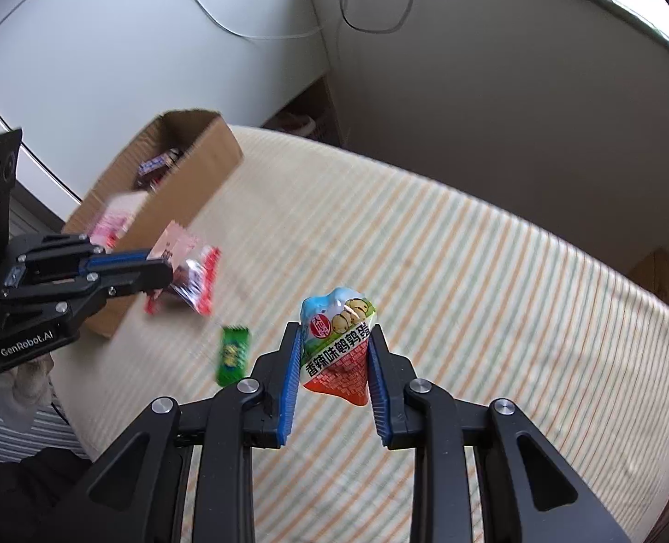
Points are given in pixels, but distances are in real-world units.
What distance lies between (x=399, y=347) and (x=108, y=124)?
486 mm

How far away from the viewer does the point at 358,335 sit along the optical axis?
0.348 ft

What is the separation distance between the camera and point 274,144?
29.5cm

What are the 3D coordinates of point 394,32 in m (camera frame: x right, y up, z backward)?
(0.124, 0.475, -0.406)

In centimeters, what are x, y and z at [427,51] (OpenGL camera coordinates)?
(18.6, 42.9, -40.7)

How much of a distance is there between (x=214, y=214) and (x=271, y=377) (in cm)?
23.2

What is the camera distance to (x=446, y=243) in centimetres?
20.3

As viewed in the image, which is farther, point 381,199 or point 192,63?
point 192,63

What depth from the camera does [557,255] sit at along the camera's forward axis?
0.175 metres

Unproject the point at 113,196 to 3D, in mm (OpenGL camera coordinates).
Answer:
(-293, 97, -281)

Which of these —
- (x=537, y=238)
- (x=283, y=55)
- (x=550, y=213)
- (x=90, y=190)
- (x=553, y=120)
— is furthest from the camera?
(x=550, y=213)

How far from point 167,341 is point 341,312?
19.4 centimetres

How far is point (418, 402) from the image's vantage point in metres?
0.072

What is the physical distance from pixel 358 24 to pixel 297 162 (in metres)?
0.447

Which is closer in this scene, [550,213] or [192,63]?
[192,63]

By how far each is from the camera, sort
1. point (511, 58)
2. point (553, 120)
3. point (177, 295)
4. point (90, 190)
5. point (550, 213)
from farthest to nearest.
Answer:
point (550, 213) > point (553, 120) > point (511, 58) > point (90, 190) > point (177, 295)

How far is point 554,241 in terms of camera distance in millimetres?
181

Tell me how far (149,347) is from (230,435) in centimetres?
22.0

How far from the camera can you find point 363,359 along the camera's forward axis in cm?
10.6

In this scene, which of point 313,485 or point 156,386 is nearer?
point 313,485

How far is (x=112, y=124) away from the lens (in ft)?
0.949

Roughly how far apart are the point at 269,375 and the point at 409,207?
18.3 cm

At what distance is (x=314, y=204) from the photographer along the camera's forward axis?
245 millimetres
